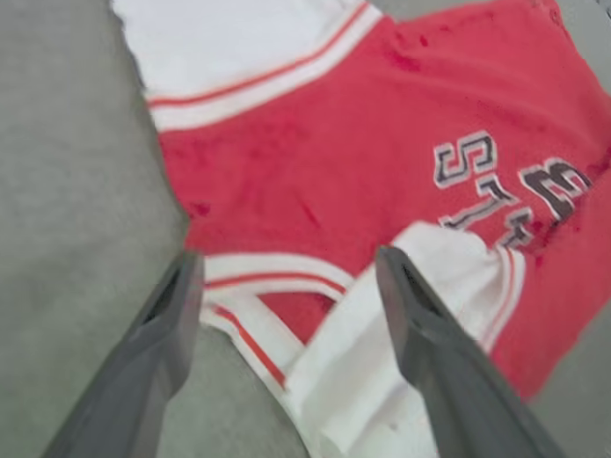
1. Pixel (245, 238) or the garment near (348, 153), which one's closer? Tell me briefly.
Pixel (245, 238).
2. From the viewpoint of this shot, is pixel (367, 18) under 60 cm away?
yes
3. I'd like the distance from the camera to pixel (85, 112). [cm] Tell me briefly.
I'd estimate 18.7 cm.
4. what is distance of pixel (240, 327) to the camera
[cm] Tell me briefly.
It's about 18.3 cm away.
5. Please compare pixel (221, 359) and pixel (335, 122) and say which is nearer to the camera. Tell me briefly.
Pixel (221, 359) is closest.
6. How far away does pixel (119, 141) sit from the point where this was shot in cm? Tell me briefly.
Looks like 18.9 cm.
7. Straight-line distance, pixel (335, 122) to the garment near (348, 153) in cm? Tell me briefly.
1.9 cm
